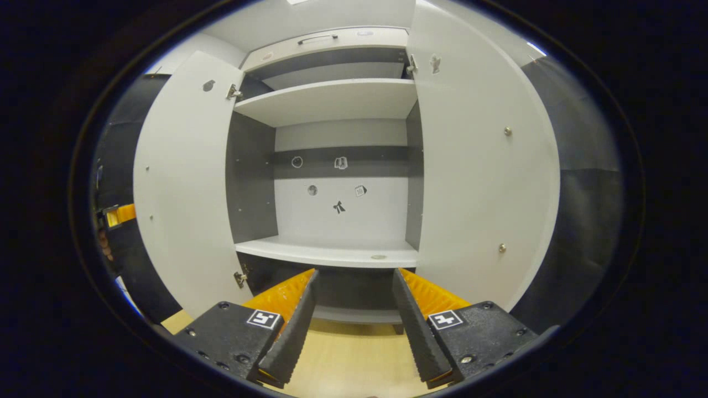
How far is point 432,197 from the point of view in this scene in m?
0.260

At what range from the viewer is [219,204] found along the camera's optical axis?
0.349m

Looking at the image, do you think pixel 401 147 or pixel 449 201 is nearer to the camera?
pixel 449 201

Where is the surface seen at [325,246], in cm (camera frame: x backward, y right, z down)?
(-48.8, -8.5, 13.9)

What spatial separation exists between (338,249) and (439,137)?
0.378 meters

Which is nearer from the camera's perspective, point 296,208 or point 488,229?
point 488,229

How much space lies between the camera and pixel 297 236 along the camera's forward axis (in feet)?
2.031

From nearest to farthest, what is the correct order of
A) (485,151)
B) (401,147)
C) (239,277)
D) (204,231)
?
(485,151) < (204,231) < (239,277) < (401,147)

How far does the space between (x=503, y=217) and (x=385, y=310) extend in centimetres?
43.5

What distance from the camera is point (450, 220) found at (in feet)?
0.632

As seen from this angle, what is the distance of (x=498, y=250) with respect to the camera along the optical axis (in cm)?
9.5

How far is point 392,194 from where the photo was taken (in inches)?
21.68

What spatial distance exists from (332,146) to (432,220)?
43.1 cm

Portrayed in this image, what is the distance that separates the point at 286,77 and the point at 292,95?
0.200 metres

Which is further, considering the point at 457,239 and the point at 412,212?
the point at 412,212

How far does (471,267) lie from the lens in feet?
0.431

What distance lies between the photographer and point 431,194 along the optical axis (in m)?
0.266

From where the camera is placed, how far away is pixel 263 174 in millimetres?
539

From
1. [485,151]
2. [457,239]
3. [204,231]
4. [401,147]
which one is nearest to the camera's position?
[485,151]

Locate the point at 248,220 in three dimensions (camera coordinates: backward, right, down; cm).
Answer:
(-47.6, -33.0, 5.9)

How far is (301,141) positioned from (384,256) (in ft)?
1.623

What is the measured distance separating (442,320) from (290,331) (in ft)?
0.248

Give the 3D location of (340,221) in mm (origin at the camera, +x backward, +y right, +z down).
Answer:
(-591, -50, 69)
